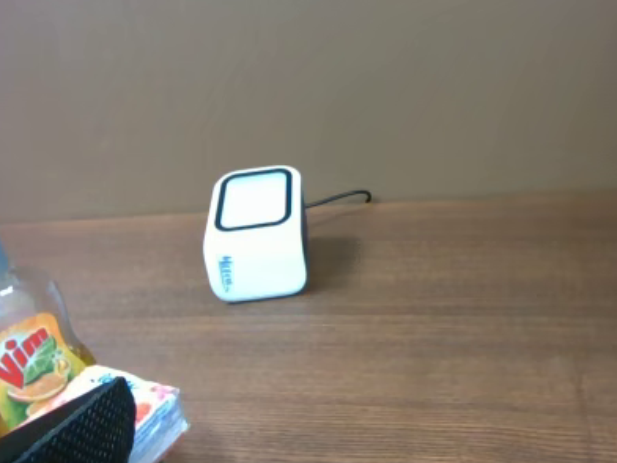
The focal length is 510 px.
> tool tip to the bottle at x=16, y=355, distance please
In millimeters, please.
272 mm
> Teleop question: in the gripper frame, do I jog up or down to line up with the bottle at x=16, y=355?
down
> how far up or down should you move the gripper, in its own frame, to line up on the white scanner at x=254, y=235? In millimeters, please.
129 mm down
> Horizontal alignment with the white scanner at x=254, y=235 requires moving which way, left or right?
left
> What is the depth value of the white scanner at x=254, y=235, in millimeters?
454 mm
